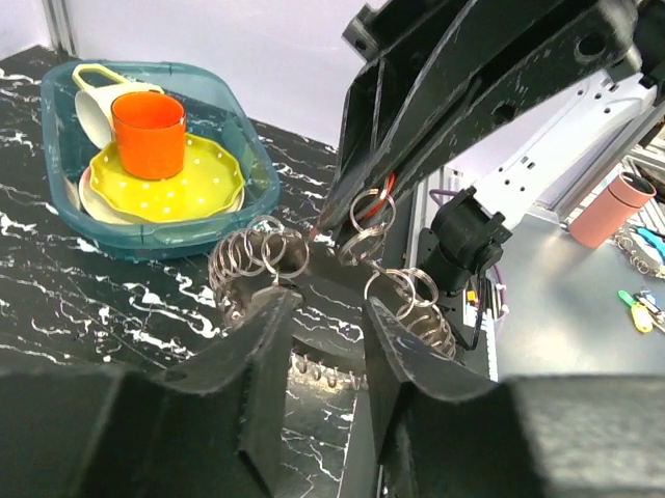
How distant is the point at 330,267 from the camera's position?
17.3cm

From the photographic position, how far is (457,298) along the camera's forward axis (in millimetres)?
571

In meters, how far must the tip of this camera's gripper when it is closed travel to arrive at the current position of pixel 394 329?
0.041

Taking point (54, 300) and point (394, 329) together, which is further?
point (54, 300)

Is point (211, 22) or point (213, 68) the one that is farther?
point (213, 68)

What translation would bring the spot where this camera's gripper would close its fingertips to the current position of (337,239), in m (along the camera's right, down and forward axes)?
(0.003, -0.025, 0.016)

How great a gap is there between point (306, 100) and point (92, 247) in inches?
17.87

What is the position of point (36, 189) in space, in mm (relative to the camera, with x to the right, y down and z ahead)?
(-383, -82, 516)

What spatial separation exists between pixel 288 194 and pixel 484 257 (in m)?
0.311

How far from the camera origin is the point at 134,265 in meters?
0.479

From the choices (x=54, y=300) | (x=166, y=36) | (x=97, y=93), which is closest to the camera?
(x=54, y=300)

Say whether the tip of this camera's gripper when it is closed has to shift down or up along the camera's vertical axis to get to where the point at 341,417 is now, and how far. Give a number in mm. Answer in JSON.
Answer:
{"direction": "down", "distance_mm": 154}

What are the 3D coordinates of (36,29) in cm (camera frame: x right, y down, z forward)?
(-53.6, -40.4, 72.5)

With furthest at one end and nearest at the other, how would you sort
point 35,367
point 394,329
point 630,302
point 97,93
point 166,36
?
point 166,36
point 630,302
point 97,93
point 35,367
point 394,329

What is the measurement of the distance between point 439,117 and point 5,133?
0.664 metres

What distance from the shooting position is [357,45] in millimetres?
189

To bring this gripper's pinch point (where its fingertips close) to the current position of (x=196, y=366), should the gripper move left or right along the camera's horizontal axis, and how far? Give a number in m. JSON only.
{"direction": "left", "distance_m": 0.026}

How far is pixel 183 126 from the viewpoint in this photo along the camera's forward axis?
523 mm

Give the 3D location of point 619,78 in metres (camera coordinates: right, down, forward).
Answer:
(0.109, -0.066, 0.152)

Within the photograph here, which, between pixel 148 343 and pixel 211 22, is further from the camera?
pixel 211 22

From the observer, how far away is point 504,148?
75.6 centimetres

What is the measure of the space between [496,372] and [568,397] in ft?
0.131

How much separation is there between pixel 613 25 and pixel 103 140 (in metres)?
0.629

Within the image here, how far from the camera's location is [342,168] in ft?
0.593

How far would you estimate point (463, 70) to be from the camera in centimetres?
14.1

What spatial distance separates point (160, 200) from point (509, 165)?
435 millimetres

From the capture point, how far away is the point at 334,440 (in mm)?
407
